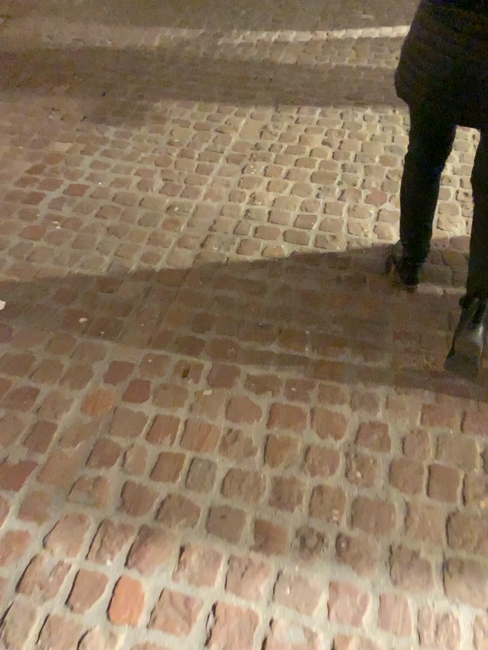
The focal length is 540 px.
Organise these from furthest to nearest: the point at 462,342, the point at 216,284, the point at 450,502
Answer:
the point at 216,284 > the point at 462,342 > the point at 450,502

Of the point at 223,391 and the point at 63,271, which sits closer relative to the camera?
the point at 223,391

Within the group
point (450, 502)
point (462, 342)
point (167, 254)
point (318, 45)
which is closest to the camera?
point (450, 502)

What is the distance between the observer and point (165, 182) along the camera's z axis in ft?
7.91

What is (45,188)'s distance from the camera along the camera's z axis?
7.76 ft

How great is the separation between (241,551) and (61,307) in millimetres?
1025

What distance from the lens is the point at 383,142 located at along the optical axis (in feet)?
8.74

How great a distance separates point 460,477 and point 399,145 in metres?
1.80

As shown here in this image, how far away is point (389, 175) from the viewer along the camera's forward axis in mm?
2457

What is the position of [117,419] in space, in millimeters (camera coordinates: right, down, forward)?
(-350, 280, 1500)

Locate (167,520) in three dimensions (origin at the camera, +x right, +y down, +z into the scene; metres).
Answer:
(-0.18, 0.48, 1.29)

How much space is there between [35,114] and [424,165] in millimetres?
2216

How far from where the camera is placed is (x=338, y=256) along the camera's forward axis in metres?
2.03

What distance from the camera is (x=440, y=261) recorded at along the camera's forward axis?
6.57 ft

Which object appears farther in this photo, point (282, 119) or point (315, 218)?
point (282, 119)

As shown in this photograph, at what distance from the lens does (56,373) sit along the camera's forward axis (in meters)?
1.62

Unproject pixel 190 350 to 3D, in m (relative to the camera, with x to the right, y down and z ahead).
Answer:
(-0.16, 0.10, 1.68)

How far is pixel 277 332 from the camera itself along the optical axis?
1.73 metres

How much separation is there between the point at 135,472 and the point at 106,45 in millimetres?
3232

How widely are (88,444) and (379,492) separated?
2.50ft

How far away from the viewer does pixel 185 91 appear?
10.3 ft

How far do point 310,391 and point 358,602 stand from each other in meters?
0.57
